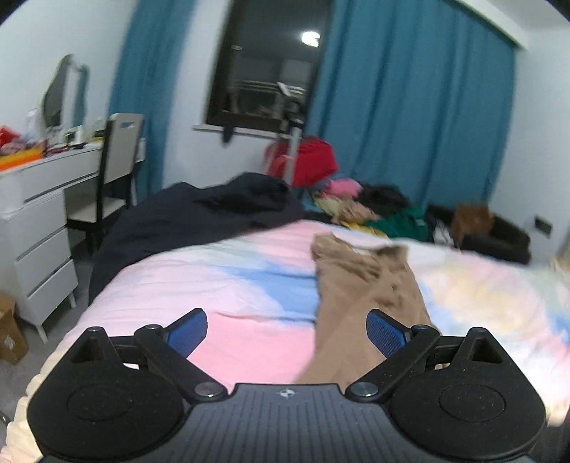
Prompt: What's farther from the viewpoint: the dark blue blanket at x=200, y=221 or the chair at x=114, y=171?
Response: chair

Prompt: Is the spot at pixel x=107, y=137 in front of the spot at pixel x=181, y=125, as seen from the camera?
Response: yes

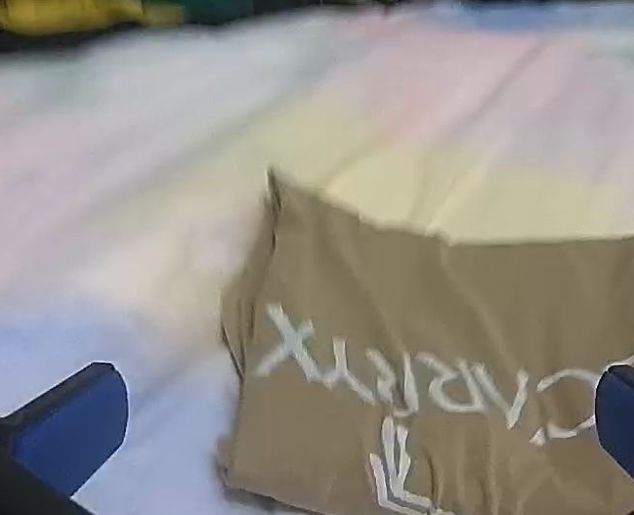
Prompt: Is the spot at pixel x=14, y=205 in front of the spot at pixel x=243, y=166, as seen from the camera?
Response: yes

